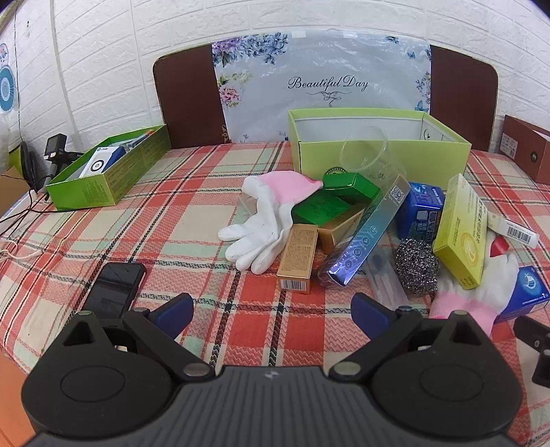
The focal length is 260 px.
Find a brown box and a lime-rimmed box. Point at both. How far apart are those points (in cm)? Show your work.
Brown box: at (296, 260), depth ≈ 24.3 cm
Lime-rimmed box: at (100, 189), depth ≈ 39.1 cm
Difference across the image ≈ 35.6 cm
Depth difference = 39.1 − 24.3 = 14.8 cm
Distance = √(difference across the image² + depth difference²) = √(35.6² + 14.8²) = 38.6 cm
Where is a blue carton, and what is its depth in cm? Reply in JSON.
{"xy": [419, 215], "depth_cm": 24.5}
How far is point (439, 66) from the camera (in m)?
0.380
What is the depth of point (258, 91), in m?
0.495
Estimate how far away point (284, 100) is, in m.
0.504
